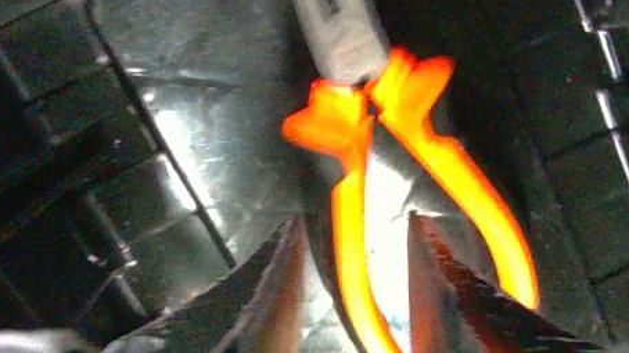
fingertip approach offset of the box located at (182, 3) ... 61 mm
